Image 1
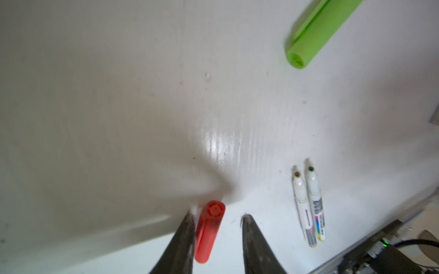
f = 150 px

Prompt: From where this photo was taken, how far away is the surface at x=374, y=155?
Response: 15.6 cm.

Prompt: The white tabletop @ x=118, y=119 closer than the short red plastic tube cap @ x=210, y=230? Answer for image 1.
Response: Yes.

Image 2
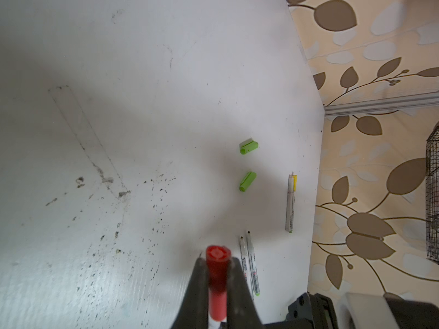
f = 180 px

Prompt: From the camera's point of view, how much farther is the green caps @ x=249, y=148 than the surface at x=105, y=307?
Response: 14.6 cm.

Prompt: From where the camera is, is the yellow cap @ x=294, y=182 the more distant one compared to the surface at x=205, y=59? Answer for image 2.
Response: Yes.

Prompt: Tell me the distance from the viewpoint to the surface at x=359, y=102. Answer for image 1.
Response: 10.8 cm.

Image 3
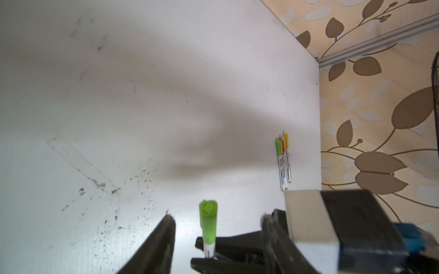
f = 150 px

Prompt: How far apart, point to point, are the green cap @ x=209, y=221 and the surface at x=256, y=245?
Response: 7.6 cm.

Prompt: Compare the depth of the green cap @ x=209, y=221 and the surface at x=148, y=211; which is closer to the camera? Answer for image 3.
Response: The green cap @ x=209, y=221.

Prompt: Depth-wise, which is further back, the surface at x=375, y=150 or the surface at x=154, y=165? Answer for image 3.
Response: The surface at x=375, y=150.

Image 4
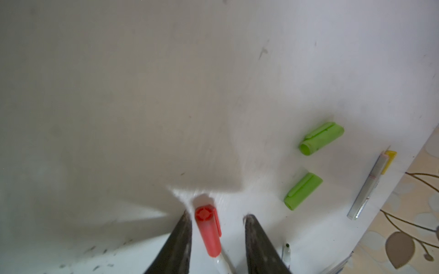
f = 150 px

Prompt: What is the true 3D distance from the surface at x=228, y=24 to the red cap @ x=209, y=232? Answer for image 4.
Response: 10.6 cm.

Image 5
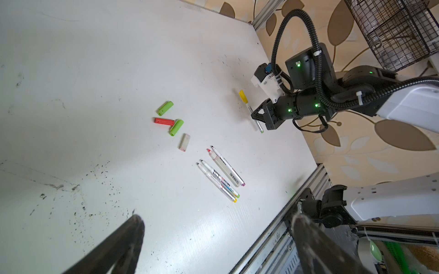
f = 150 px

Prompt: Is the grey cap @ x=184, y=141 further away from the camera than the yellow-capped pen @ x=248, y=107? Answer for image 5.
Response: No.

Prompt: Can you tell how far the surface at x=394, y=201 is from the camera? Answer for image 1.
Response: 27.1 cm.

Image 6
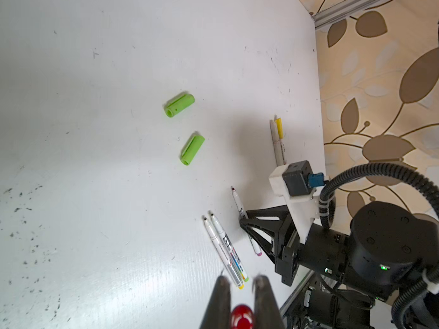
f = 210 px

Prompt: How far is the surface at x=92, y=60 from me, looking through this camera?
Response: 20.3 cm.

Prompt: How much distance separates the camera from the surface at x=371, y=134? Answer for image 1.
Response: 13.4 cm.

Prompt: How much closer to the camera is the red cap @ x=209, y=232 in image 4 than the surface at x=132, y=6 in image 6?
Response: 13.6 cm.

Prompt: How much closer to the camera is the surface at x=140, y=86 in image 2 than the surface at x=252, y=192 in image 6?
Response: 20.1 cm.

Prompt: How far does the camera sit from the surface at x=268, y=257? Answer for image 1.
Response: 6.3 cm.

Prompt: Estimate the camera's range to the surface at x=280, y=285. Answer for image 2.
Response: 44.8 cm.

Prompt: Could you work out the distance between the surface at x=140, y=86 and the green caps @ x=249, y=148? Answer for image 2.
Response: 18.0 cm.

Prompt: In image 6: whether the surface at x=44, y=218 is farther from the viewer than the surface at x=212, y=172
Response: No.

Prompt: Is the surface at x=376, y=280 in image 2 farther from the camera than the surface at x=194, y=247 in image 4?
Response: Yes.

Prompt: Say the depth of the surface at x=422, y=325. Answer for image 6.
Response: 18.9 cm.

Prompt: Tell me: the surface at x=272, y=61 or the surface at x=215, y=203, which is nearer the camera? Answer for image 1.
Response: The surface at x=272, y=61.

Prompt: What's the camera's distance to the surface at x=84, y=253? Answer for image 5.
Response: 20.9 cm.

